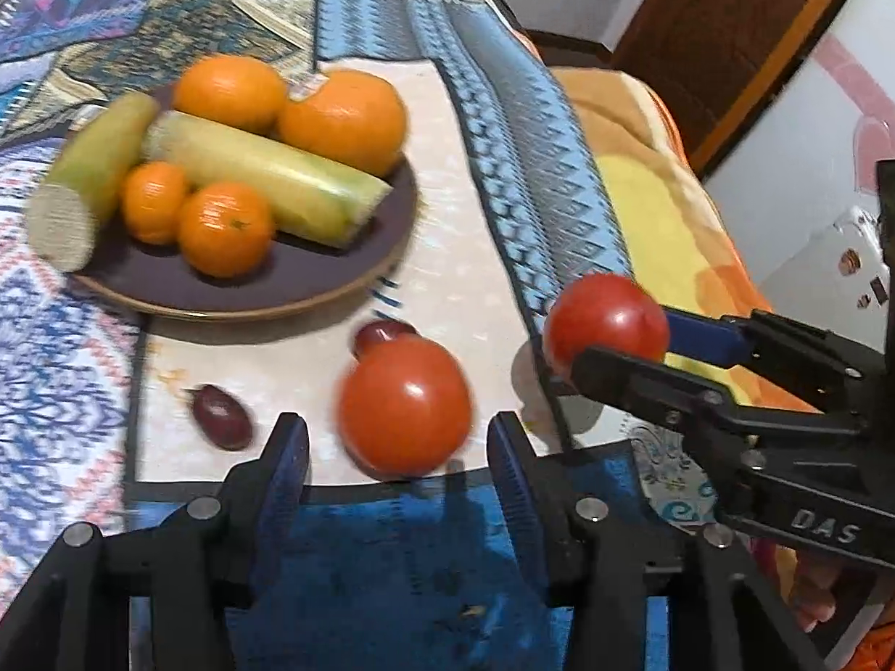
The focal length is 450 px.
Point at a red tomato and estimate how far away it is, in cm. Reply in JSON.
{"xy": [405, 400], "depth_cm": 13.4}
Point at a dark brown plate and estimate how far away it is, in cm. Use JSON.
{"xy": [299, 276], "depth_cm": 18.2}
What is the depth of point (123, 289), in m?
0.143
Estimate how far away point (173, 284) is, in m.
0.156
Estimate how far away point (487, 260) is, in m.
0.224
